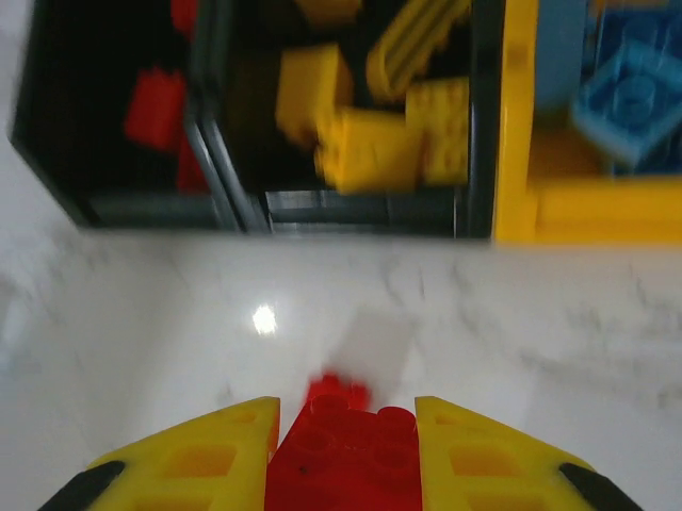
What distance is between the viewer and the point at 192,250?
0.267m

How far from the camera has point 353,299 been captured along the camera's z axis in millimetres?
229

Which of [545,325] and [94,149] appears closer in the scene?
[545,325]

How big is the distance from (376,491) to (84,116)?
26.7cm

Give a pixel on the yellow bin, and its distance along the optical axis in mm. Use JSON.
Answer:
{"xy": [596, 209], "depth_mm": 158}

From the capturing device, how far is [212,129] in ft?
0.587

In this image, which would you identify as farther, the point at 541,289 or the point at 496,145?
the point at 541,289

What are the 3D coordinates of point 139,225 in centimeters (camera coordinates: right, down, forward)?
(-11.5, -1.9, 23.7)

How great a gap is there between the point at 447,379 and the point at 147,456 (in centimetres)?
16.9

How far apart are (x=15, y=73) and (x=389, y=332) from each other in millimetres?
374

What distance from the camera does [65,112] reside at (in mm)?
237

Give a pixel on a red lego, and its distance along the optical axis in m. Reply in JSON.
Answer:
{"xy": [342, 458], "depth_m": 0.084}

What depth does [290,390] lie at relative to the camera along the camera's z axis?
0.235m

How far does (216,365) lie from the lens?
25.2 cm

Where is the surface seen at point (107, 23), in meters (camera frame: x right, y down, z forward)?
(-0.144, -0.145, 0.256)

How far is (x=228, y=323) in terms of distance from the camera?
0.252 m

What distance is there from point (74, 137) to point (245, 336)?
6.03 inches

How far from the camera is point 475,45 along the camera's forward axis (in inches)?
5.73
